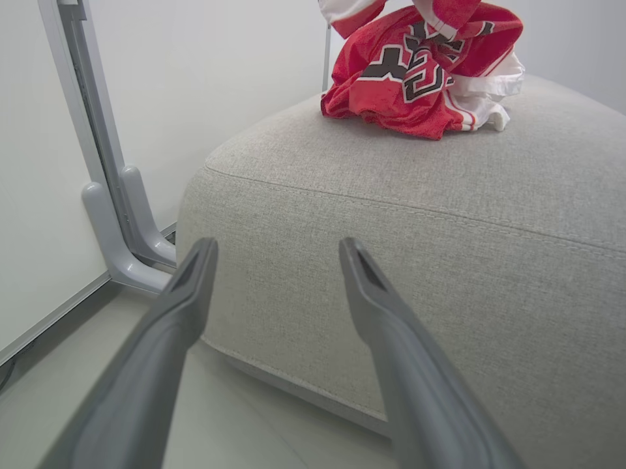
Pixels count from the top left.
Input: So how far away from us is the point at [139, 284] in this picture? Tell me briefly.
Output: Looks like 542 millimetres.
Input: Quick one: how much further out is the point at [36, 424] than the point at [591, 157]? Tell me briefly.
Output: by 117 millimetres
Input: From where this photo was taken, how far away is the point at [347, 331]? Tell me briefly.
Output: Roughly 285 millimetres from the viewpoint.
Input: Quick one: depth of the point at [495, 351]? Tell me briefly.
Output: I'd say 241 millimetres.
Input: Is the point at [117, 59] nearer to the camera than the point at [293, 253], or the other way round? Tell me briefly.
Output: The point at [293, 253], by the look of it.
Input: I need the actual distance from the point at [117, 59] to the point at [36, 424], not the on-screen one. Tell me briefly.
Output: About 547 millimetres.
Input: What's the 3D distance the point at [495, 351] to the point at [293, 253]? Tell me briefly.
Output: Around 168 millimetres.
